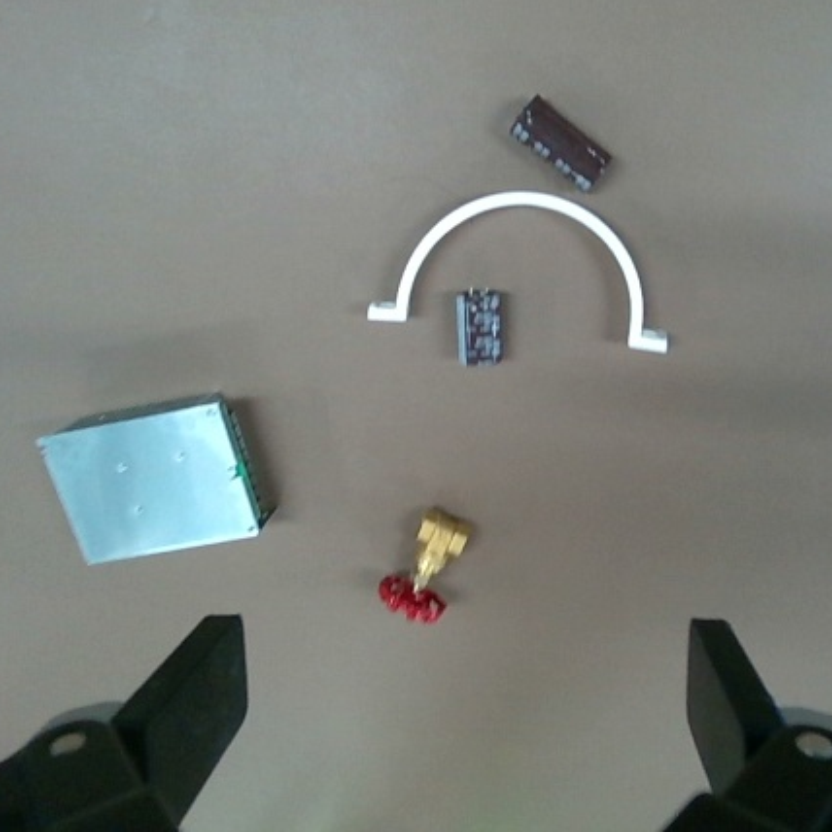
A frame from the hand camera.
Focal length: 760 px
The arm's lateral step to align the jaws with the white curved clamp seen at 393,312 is 0.07 meters to the left.
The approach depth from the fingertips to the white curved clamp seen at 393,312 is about 0.34 meters.
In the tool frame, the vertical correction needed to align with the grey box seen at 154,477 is 0.04 meters down.
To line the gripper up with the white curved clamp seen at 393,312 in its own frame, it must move 0.07 meters up.
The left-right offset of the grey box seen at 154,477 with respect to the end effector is 0.24 meters to the left.
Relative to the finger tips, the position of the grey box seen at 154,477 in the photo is higher.
